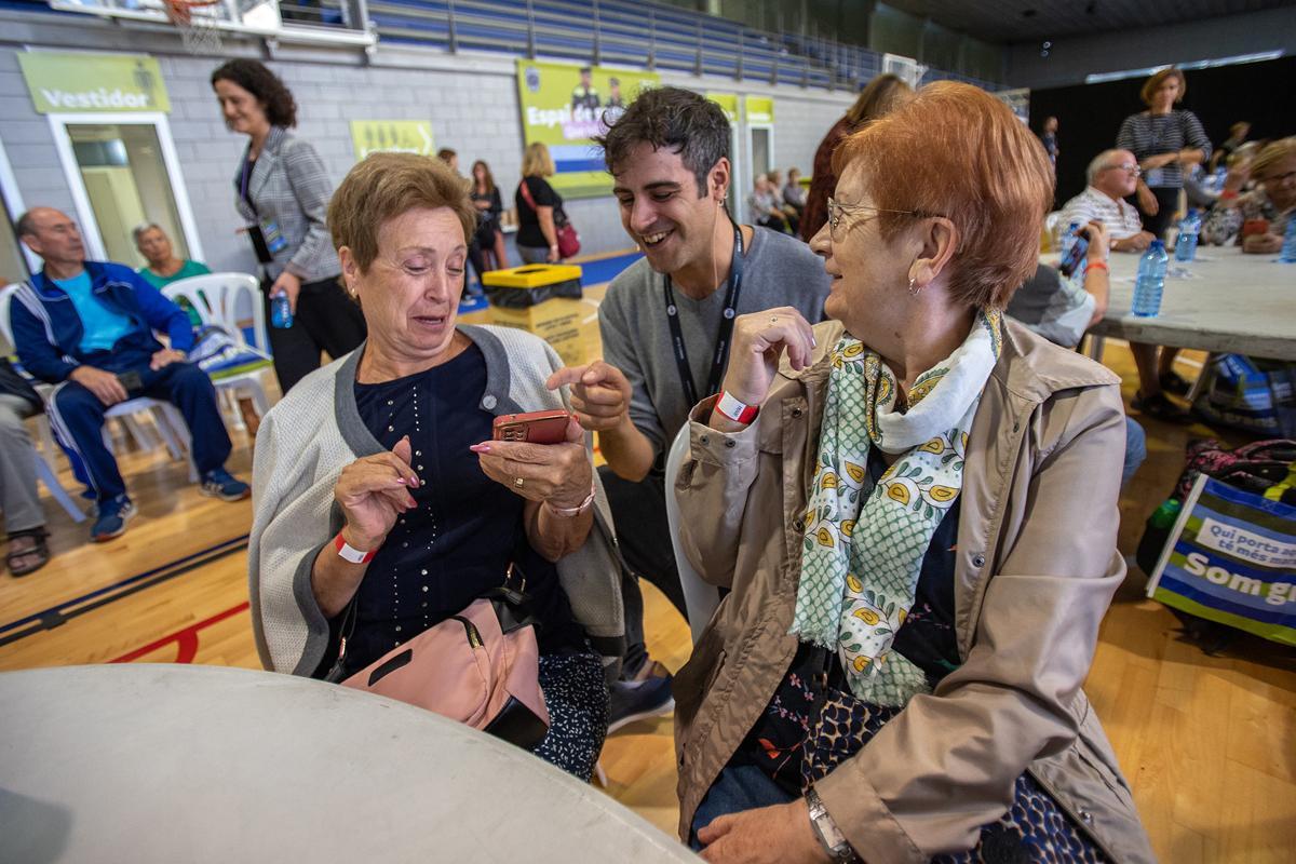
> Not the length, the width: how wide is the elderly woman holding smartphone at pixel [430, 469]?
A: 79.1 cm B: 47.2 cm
B: 47.2 cm
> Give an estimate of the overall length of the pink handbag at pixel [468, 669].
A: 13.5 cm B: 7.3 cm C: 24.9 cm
C: 24.9 cm
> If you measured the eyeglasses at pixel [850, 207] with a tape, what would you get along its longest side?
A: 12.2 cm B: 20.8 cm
A: 12.2 cm
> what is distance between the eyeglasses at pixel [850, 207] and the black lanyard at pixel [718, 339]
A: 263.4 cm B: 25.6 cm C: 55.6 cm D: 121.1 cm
C: 55.6 cm
